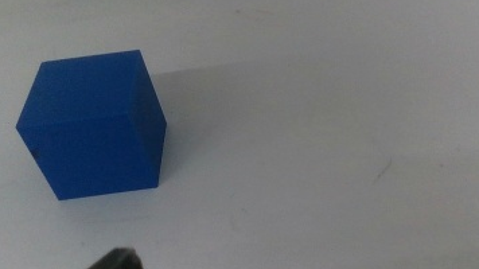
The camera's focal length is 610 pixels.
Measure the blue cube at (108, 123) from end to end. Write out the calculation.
Actual size ~ 7.4 cm
Endpoints: (20, 135), (163, 116)
Size in pixels = sqrt((163 - 20)**2 + (135 - 116)**2) = 144 px
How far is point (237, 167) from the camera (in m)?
0.31
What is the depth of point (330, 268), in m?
0.26
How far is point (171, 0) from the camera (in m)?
0.45
